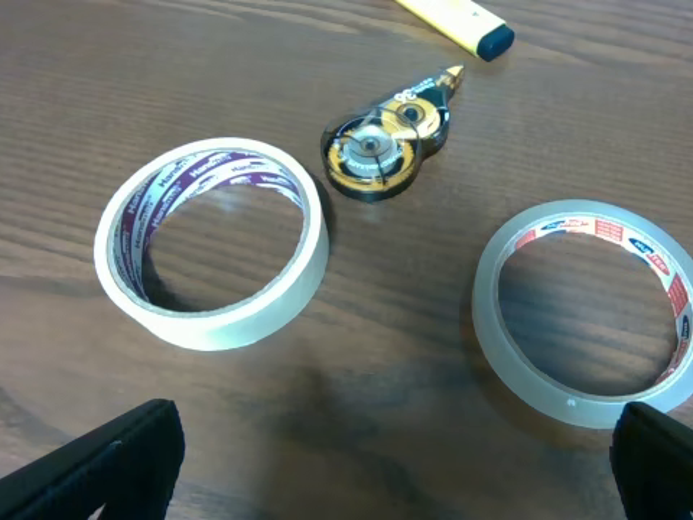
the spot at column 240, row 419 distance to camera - 0.178 m
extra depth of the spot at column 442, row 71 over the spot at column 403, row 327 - 0.061 m
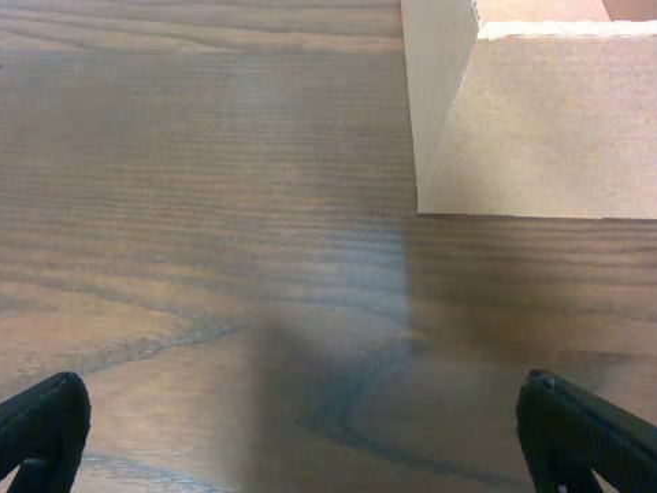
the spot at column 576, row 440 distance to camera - 0.077 m
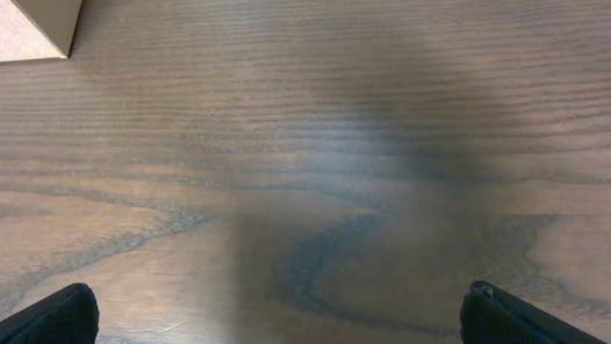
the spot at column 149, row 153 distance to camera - 0.197 m
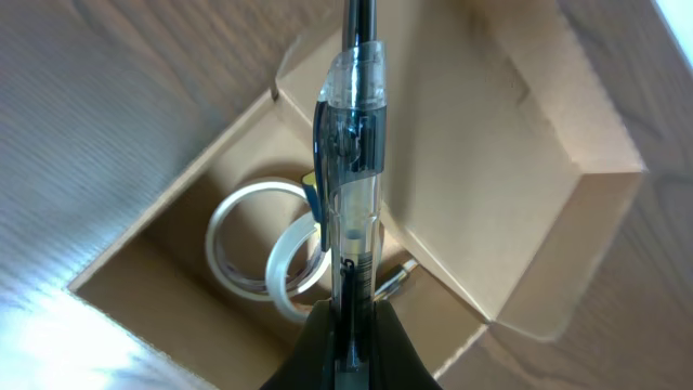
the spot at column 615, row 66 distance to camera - 0.322 m
